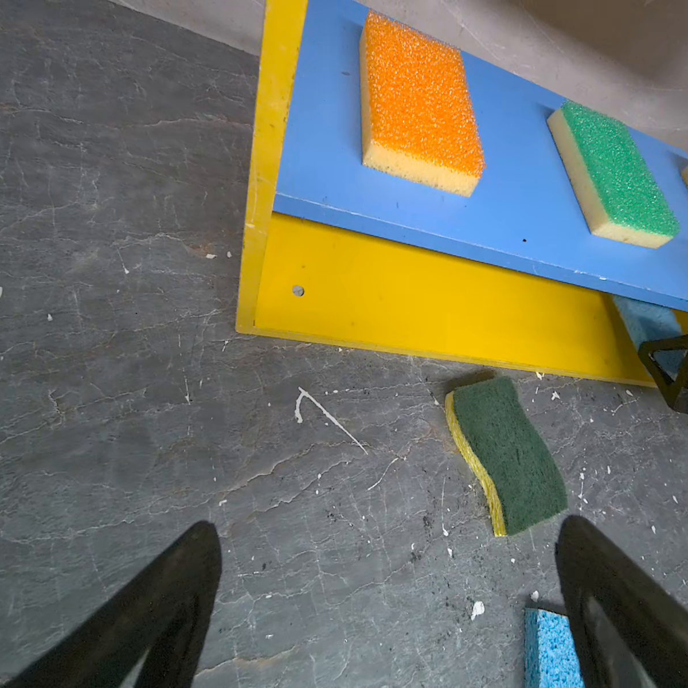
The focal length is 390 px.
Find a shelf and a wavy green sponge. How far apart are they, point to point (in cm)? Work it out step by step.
Shelf: at (407, 290), depth: about 36.1 cm
Wavy green sponge: at (507, 457), depth: about 31.1 cm
Offset in the image plane: about 15.2 cm
Depth offset = 36.1 - 31.1 = 5.0 cm
Straight-line distance = sqrt(offset in the image plane^2 + depth offset^2) = sqrt(15.2^2 + 5.0^2) = 16.0 cm
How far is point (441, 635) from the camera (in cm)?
25.9
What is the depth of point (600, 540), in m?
0.083
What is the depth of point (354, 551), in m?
0.261
